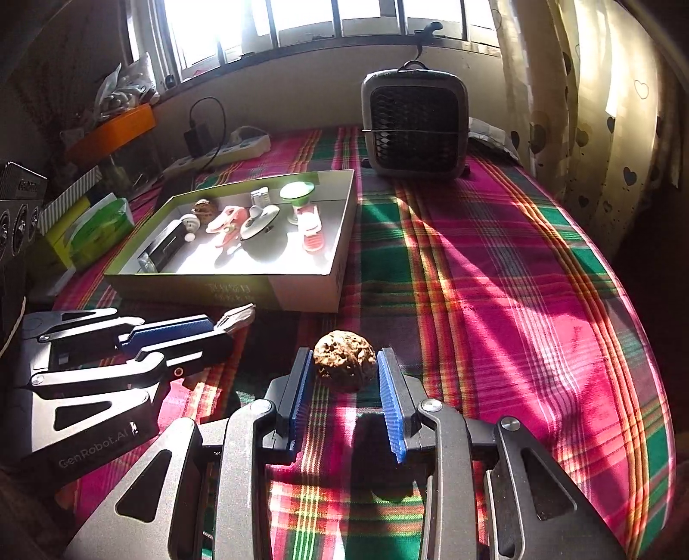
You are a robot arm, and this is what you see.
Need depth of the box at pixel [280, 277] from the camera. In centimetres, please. Depth: 15.2 cm.
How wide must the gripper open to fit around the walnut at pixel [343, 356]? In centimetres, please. Around 2.7 cm, I'd say.
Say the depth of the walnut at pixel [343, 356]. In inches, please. About 4.4 in.
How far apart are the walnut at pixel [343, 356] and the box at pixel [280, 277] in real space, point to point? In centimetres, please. Around 6.6 cm, point to point.
